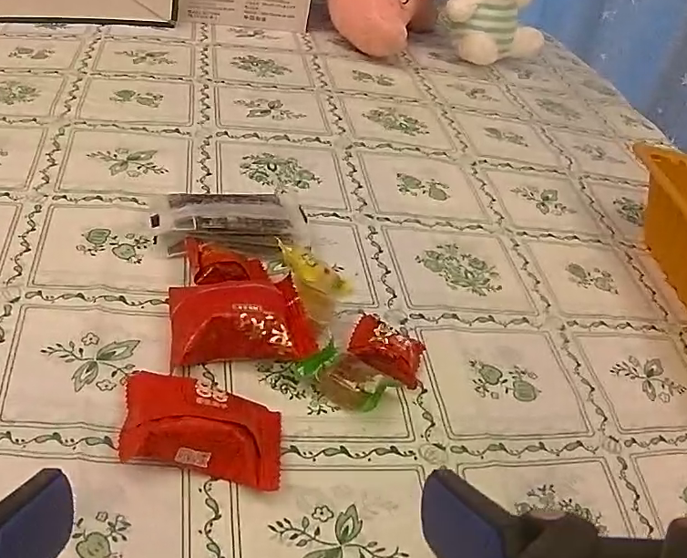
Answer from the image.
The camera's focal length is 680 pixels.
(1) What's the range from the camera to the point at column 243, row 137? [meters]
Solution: 0.474m
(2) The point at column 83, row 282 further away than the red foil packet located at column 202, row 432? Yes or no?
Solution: yes
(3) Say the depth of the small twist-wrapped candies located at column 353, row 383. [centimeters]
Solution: 30.4cm
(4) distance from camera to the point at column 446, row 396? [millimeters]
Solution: 329mm
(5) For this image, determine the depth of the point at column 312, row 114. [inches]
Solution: 20.4in
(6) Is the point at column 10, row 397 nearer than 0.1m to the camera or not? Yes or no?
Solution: no
